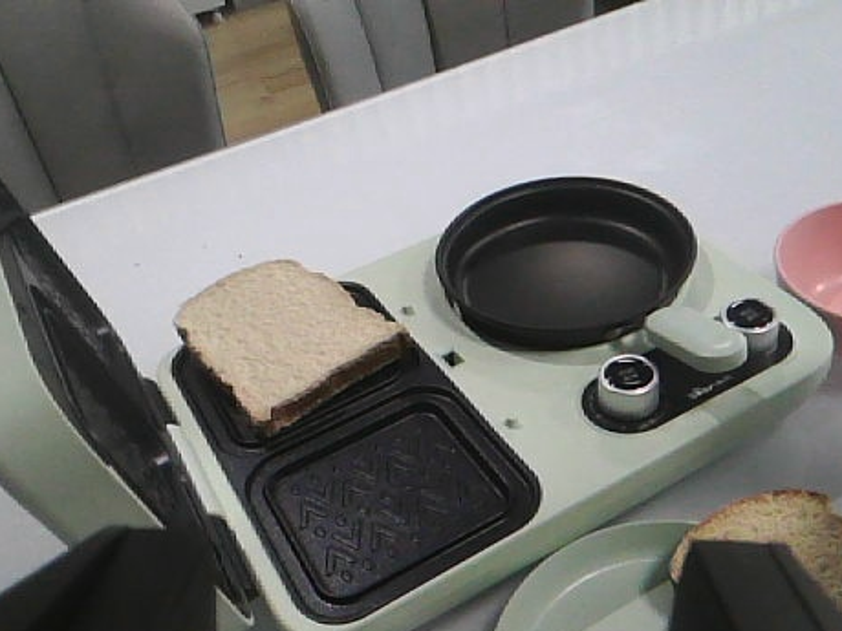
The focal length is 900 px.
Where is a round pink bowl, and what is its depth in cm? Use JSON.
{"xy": [822, 251], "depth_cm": 61.3}
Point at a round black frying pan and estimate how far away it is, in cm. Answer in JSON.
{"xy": [557, 264], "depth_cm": 60.4}
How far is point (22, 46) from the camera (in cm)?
117.9
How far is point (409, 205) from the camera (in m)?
0.780
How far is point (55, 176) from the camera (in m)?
1.288
